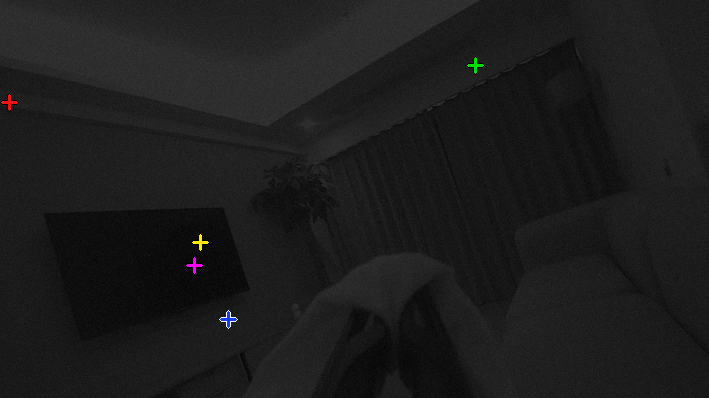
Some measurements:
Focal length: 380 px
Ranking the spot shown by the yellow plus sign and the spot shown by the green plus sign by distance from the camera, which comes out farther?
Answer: the spot shown by the green plus sign
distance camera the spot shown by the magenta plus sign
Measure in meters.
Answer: 2.78 metres
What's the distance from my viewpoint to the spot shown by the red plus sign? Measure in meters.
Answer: 2.36 metres
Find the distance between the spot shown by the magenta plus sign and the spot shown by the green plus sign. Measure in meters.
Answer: 3.03 metres
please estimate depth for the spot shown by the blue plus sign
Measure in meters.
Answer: 2.90 metres
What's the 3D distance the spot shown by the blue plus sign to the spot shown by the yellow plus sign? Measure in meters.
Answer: 0.62 metres
